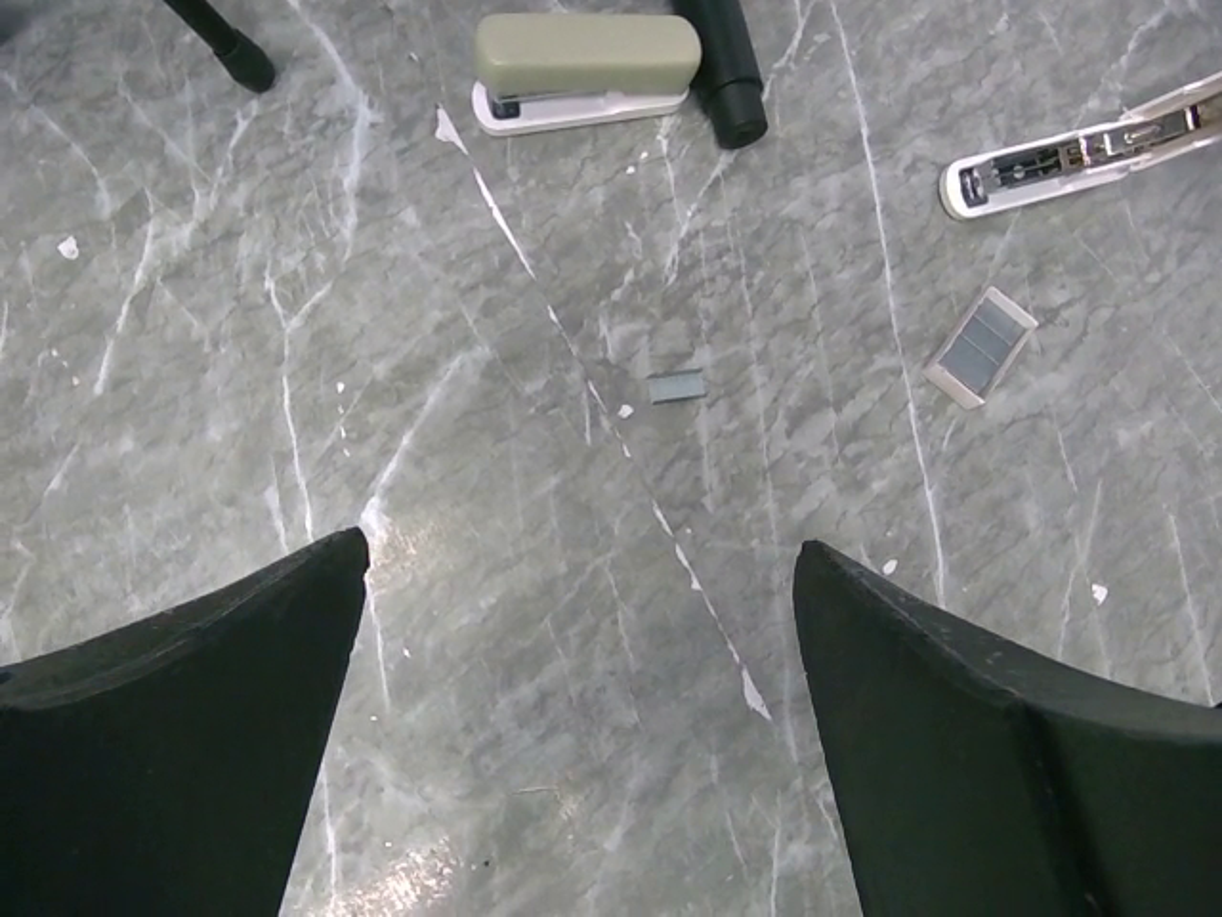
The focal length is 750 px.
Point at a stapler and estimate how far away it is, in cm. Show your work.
Location: (554, 71)
Edges: (478, 74), (694, 74)
Span in the image = 694 - 478 = 216 px
Actual span: about 10.0 cm
Depth = focal length * actual span / span in the image = 750 * 10.0 / 216 = 34.7 cm
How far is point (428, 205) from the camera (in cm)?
35.1
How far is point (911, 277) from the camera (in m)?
0.373
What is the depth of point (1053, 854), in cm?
6.4
